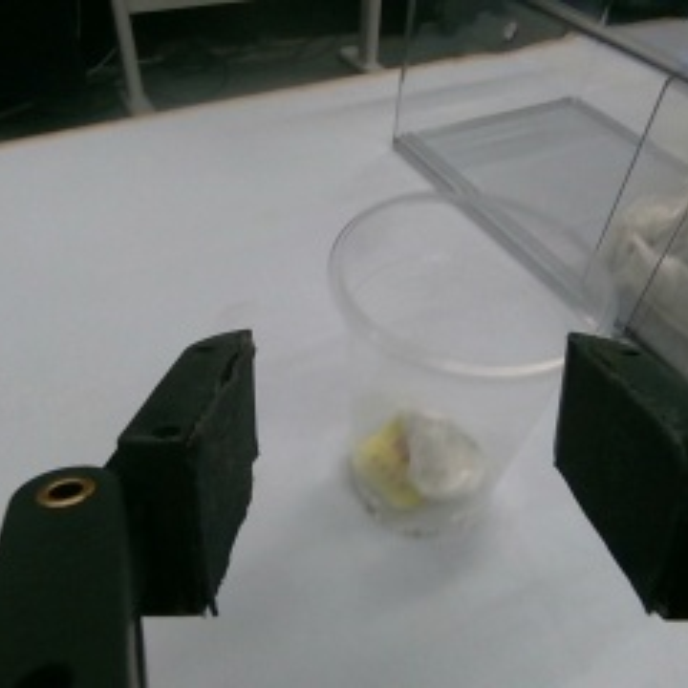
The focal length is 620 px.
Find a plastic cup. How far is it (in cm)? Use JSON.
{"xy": [462, 305], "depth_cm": 19.6}
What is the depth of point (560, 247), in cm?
17.1
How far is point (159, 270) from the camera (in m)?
0.289
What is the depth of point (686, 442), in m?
0.069
